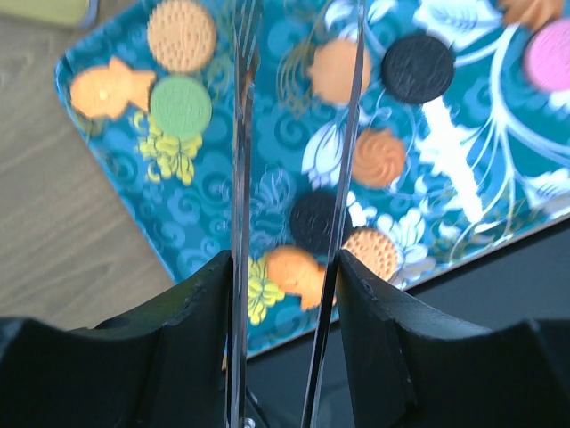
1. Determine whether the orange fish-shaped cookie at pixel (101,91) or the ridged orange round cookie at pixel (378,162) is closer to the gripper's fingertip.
The ridged orange round cookie.
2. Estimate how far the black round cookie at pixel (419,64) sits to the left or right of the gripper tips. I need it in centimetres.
Right 8.9 centimeters.
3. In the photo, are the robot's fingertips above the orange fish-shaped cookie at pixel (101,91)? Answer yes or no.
No.
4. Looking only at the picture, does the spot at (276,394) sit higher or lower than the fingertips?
Lower.
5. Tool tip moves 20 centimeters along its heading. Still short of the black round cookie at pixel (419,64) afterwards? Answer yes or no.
No.
